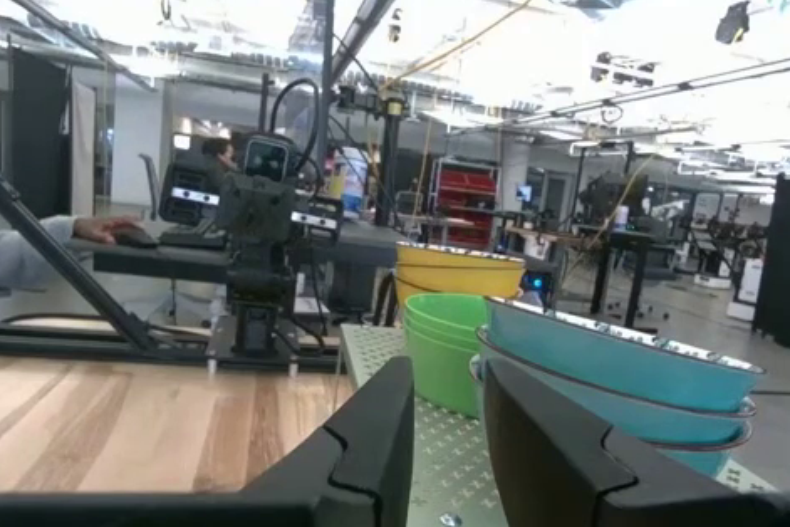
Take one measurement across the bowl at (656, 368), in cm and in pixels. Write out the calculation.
Physical size ≈ 10.6 cm
Edge pixels: (488, 323), (747, 393)
Size in the image = √((747 − 488)² + (393 − 323)²) = 268 px
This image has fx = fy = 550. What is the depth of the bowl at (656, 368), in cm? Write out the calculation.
Depth = focal length × physical size / size in the image = 550 × 10.6 / 268 = 21.8 cm
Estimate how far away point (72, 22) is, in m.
4.33
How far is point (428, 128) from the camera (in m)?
4.68
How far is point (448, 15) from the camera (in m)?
4.58
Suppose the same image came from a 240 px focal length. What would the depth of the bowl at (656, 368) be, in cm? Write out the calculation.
Depth = focal length × physical size / size in the image = 240 × 10.6 / 268 = 9.5 cm
